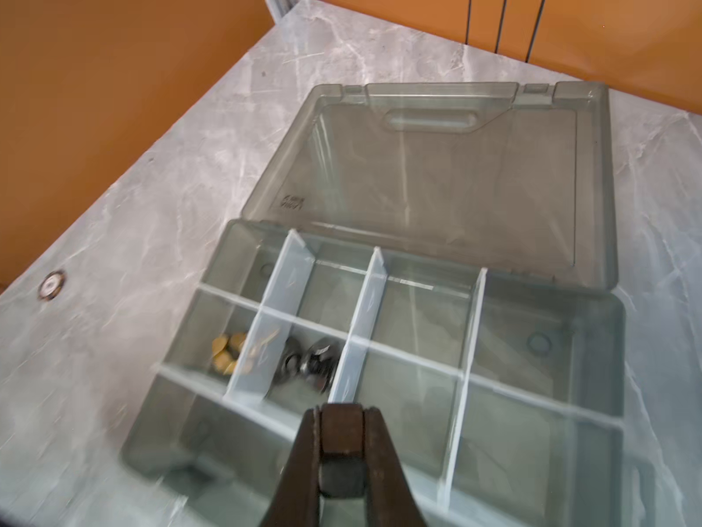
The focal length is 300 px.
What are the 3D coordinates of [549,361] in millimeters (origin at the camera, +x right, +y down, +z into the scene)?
(138, 64, 211)

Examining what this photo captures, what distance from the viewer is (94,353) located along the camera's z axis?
12.62 inches

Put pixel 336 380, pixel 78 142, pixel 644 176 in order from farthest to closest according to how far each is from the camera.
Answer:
1. pixel 78 142
2. pixel 644 176
3. pixel 336 380

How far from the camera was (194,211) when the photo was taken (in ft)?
1.18

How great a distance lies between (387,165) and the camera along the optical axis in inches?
12.14

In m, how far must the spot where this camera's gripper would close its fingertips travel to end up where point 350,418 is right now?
0.01

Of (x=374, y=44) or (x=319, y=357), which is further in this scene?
(x=374, y=44)

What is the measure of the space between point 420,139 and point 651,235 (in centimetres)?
20.1

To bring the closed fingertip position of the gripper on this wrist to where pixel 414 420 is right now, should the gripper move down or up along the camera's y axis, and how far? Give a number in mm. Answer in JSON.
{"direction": "down", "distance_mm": 59}

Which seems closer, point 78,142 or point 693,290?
point 693,290

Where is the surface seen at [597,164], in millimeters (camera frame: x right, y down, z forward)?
(206, -78, 250)

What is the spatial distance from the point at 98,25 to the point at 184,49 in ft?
0.35

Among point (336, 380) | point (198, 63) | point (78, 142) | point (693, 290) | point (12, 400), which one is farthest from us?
point (198, 63)

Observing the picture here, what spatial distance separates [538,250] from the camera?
0.24 meters

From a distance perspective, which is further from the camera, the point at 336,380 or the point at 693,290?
the point at 693,290

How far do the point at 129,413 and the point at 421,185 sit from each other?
0.35 m

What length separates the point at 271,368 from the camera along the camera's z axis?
24.9cm

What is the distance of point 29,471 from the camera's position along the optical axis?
0.29m

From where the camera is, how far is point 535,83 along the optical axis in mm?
300

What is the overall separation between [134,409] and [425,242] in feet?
1.04

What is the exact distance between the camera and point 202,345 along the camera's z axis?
266mm

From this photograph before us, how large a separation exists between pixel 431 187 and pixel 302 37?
0.33 m

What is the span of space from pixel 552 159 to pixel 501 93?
0.278 feet

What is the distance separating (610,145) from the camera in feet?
0.78

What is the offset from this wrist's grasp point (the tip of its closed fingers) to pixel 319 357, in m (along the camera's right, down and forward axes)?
(-0.021, 0.021, 0.139)

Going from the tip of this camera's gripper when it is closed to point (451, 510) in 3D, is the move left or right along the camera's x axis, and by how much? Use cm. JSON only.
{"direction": "right", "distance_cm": 5.5}

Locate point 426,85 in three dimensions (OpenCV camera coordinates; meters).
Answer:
(0.082, -0.183, 0.321)
